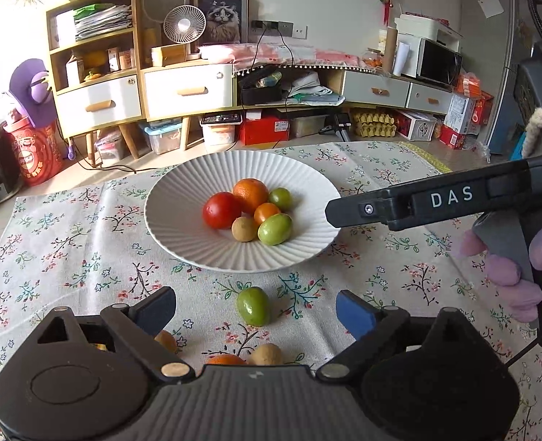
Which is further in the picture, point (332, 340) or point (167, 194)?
point (167, 194)

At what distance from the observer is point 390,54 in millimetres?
1149

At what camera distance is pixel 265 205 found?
281 millimetres

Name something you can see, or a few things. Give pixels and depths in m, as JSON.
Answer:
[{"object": "loose green fruit", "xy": [253, 306], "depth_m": 0.203}]

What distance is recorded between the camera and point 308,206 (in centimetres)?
30.1

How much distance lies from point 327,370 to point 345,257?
8.74 inches

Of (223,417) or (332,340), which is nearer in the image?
(223,417)

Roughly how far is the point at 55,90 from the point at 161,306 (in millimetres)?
1146

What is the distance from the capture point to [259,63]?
3.217 feet

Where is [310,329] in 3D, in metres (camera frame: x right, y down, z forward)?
(0.034, 0.089, 0.209)

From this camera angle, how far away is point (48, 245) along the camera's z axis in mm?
249

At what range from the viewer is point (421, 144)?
1457 millimetres

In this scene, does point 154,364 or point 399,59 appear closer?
point 154,364

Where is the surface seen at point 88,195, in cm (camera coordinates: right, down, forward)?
(-26.8, -4.0, 33.2)

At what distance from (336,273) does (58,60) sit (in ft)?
3.970

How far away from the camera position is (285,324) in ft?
0.701

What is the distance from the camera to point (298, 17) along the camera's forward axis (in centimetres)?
111.7

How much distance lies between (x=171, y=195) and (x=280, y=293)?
15.8 cm
